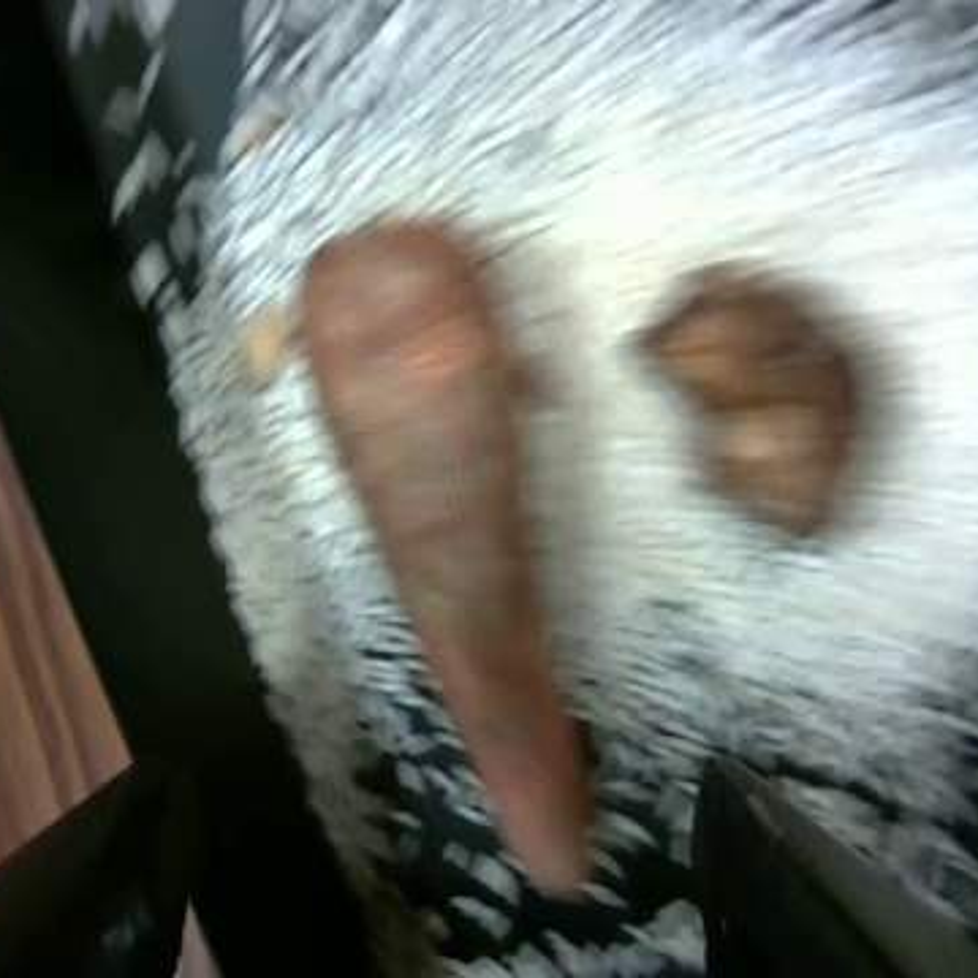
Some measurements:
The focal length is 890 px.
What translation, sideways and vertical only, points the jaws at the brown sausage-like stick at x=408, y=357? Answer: left: 0.2 in; up: 1.4 in
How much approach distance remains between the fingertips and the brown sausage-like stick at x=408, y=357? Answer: around 1.8 in
